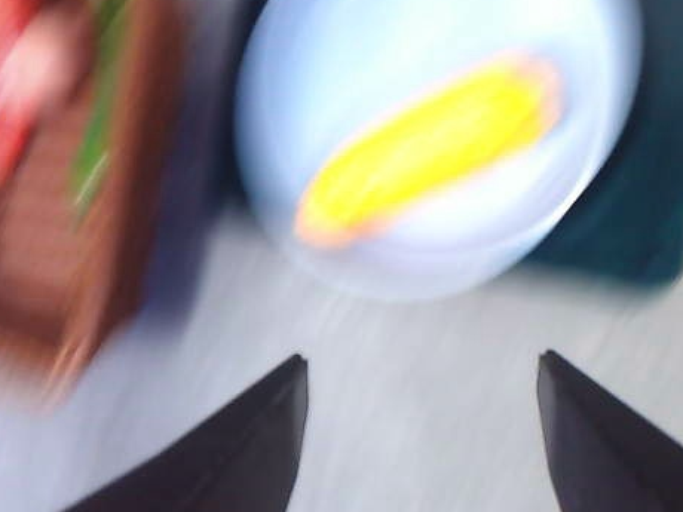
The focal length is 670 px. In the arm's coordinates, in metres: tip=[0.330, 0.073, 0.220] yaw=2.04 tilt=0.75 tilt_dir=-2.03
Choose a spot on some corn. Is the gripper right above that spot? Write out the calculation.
Corn: pixel (428, 146)
Where the gripper would land: (635, 364)
Offset right in the image ≈ -0.069 m
Offset up in the image ≈ 0.090 m
Image right, in the arm's axes = (cos(yaw), sin(yaw)) = (cos(2.04), sin(2.04)) = (-0.452, 0.892)
Image up, in the arm's axes = (-sin(yaw), cos(yaw)) = (-0.892, -0.452)
Move = offset right × image right + offset up × image up = -0.069 × (-0.452, 0.892) + 0.090 × (-0.892, -0.452) = (-0.049, -0.102) m
Target = tip + move = (0.330, 0.073) + (-0.049, -0.102) = (0.281, -0.029) m
Length of the move = √((-0.049)² + (-0.102)²) = 0.113 m
Lined up (within 0.02 m)? 0.113 ≥ 0.02, so no
